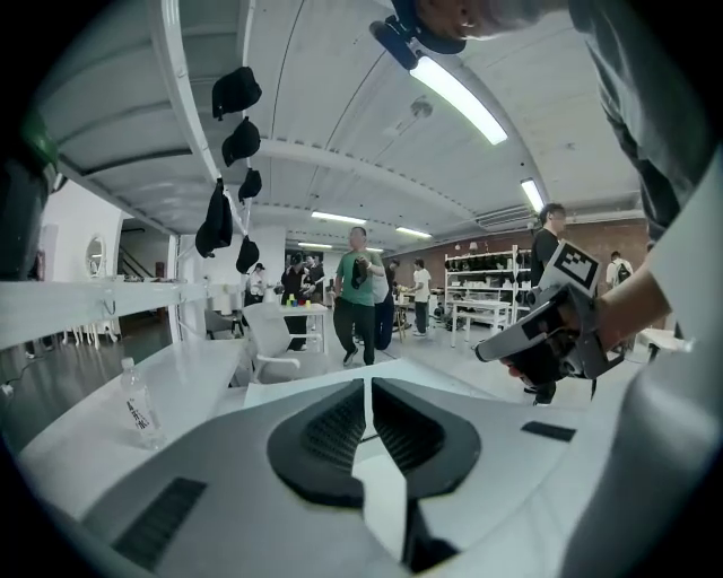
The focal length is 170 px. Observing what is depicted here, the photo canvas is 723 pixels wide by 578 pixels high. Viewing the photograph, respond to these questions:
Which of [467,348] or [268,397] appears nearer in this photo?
[268,397]

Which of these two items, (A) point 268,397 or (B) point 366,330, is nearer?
(A) point 268,397

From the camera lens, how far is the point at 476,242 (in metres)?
4.212

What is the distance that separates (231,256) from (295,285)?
3.355 m

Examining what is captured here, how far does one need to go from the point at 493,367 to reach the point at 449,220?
3.933 metres

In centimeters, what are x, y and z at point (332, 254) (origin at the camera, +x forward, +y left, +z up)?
(519.0, 99.2, 118.7)

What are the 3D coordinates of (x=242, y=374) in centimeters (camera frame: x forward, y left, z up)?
(146.8, 128.1, -85.8)

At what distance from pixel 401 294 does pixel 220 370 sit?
2864mm

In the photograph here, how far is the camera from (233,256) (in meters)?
4.112

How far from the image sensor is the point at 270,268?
4756mm

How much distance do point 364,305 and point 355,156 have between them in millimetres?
2176

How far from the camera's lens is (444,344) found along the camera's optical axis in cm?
289.0

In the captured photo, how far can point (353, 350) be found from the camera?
2094 millimetres

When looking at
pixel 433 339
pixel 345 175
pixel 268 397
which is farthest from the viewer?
pixel 433 339

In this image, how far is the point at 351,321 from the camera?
2.009 m

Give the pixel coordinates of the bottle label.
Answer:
(139, 417)

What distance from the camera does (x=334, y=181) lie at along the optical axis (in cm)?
277.2

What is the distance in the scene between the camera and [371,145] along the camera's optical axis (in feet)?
6.191
